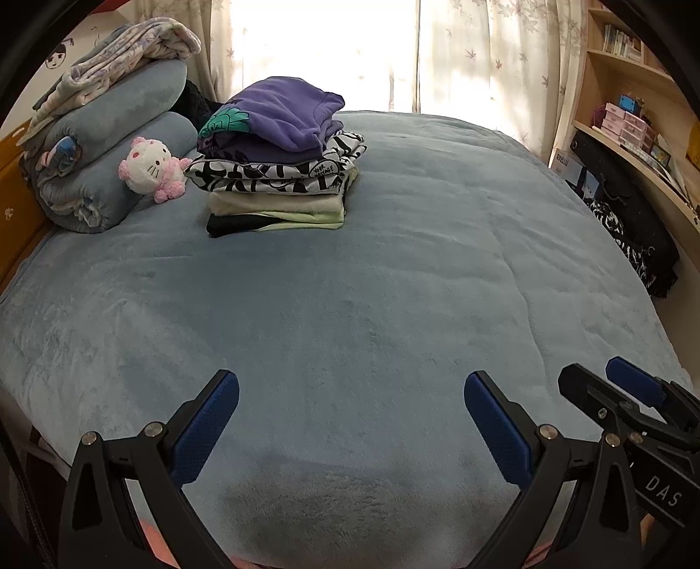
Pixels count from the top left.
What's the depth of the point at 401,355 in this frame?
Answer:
The point at 401,355 has a depth from the camera of 31.7 cm.
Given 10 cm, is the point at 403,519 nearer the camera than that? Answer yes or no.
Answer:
No
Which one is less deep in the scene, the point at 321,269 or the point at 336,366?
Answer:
Looking at the point at 321,269 and the point at 336,366, the camera sits closer to the point at 336,366.
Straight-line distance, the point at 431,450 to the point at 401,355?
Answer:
The segment joining the point at 431,450 and the point at 401,355 has a length of 12.1 cm.
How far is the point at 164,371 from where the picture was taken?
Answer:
Looking through the camera, the point at 164,371 is about 29.2 cm away.
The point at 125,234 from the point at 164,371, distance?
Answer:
Taking depth into account, the point at 125,234 and the point at 164,371 are 47.2 cm apart.
